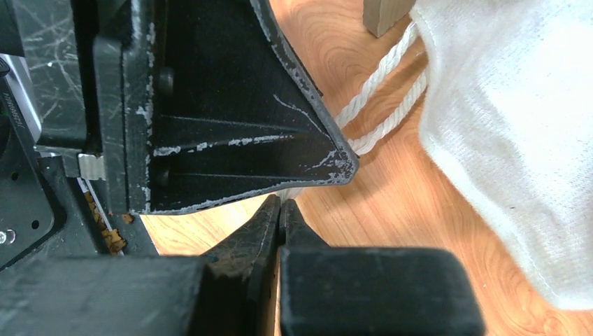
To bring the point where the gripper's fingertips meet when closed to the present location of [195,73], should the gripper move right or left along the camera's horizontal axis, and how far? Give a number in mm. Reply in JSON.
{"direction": "left", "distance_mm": 19}

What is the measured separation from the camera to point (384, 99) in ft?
0.58

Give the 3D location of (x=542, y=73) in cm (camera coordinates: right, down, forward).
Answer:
(6.2, -2.3, 7.4)

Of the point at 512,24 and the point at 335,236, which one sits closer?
the point at 512,24

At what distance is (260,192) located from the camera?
10.5 cm

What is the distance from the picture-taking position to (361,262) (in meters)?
0.03

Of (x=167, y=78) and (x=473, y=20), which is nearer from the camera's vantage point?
(x=167, y=78)

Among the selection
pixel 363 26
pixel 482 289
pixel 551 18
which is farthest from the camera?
pixel 363 26

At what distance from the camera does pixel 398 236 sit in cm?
16.6

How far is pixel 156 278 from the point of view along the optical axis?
0.03 metres

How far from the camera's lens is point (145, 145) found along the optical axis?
0.07 metres

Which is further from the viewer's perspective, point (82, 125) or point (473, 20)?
point (473, 20)

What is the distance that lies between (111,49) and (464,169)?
0.11 m

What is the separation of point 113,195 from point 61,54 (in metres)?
0.04

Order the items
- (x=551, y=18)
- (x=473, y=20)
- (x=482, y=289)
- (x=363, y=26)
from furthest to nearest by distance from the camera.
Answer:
1. (x=363, y=26)
2. (x=482, y=289)
3. (x=473, y=20)
4. (x=551, y=18)

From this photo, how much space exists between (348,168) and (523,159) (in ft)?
0.18

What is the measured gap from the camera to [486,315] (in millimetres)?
152

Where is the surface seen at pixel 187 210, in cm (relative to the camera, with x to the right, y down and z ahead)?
(-3.2, 1.3, 9.1)

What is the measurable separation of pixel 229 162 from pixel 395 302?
7.8 centimetres

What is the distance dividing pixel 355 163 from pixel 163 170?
0.07 meters

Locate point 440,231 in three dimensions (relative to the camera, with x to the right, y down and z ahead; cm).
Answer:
(8.0, 3.5, 16.2)

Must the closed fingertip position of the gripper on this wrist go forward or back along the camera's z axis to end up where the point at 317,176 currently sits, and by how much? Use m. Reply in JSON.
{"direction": "back", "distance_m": 0.033}

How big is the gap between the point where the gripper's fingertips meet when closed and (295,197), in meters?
0.03

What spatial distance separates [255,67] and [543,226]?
0.324 ft

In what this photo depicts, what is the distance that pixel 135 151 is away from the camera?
7.0 cm

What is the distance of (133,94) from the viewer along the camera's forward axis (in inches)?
2.42

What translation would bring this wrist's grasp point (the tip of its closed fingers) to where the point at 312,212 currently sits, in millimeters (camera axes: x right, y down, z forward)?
(17, 9, 27)
